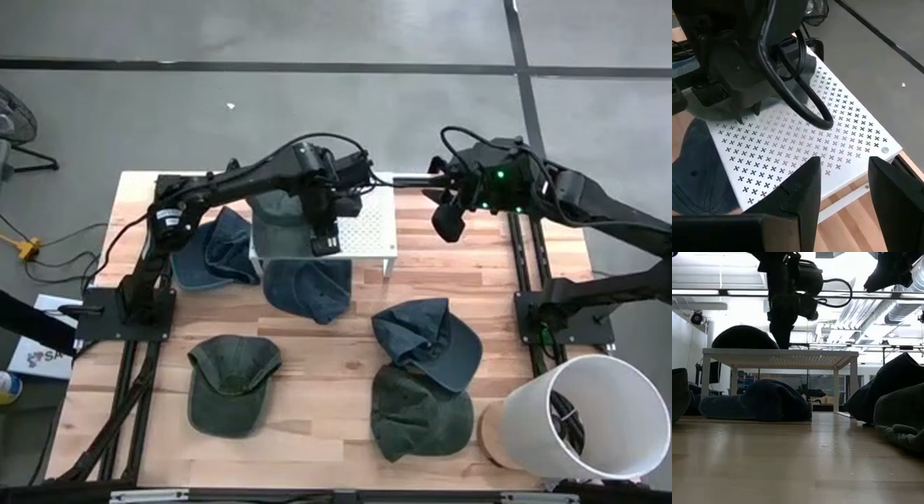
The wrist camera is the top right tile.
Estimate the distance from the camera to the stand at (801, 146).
308 millimetres.
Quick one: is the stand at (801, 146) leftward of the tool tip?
Yep.
